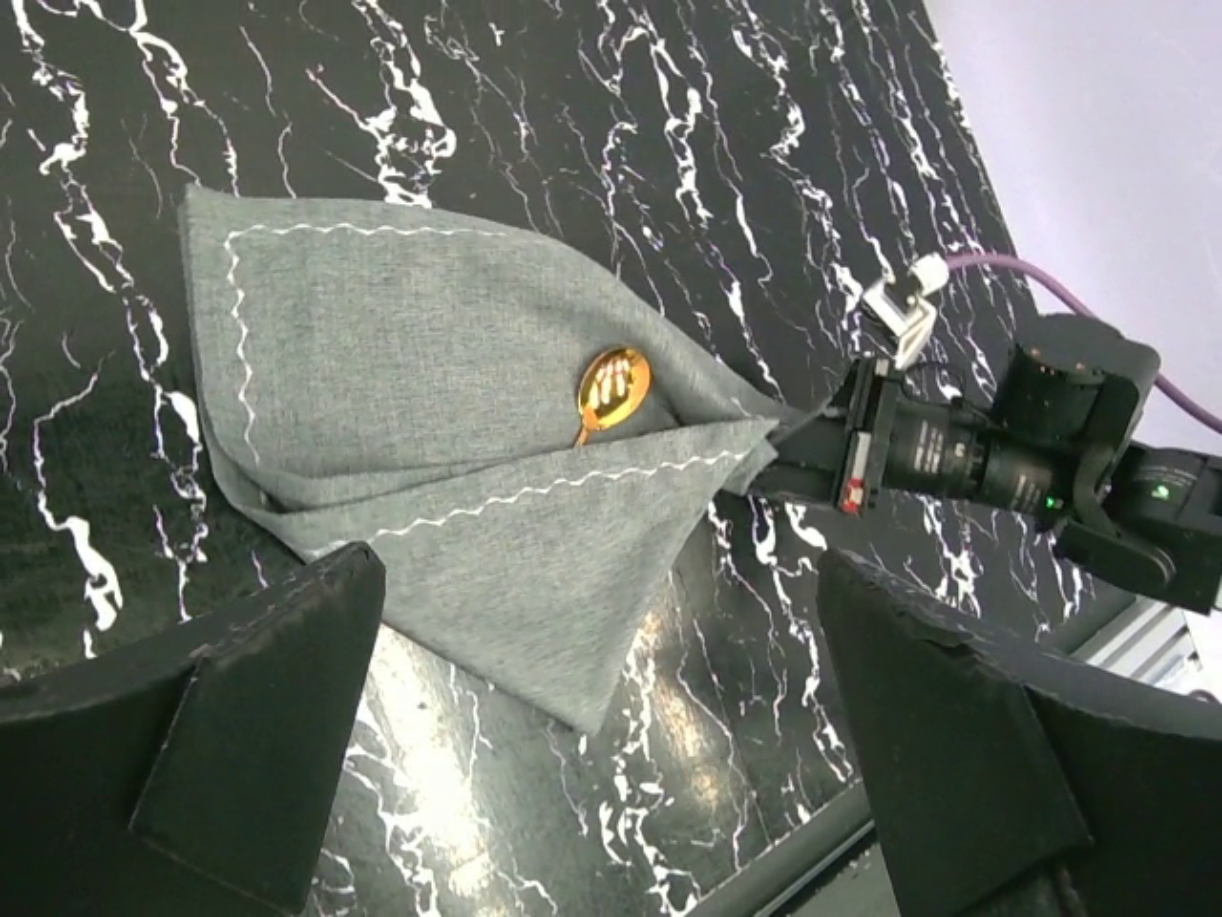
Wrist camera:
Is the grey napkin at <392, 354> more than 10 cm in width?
yes
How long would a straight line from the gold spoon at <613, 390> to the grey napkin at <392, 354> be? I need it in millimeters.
135 mm
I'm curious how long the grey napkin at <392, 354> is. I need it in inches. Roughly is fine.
12 in
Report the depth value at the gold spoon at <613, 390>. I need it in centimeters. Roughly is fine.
47 cm
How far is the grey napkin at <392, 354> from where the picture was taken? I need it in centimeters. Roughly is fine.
41 cm
